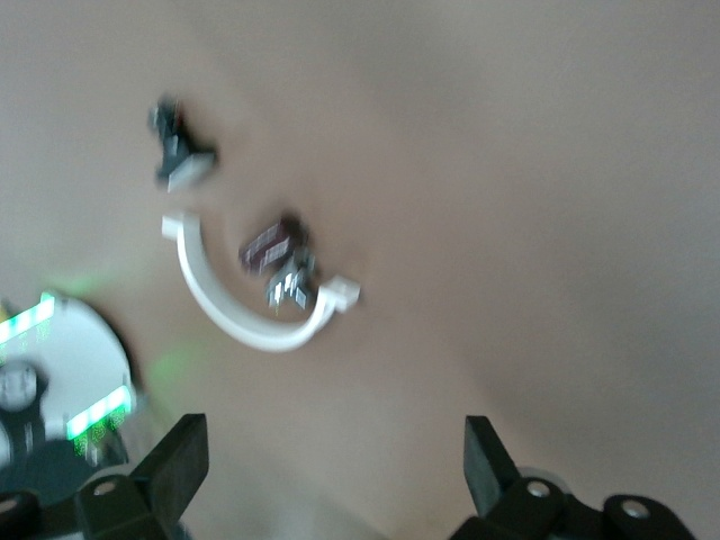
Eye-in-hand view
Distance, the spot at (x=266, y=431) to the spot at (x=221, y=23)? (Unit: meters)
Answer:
0.415
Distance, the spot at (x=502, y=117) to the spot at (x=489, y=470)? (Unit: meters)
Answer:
0.211
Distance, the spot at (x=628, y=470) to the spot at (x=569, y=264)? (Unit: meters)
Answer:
0.173
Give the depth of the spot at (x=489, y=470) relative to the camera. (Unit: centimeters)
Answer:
11.9
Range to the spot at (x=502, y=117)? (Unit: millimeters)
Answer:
261
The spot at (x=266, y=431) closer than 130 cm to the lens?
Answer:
Yes.
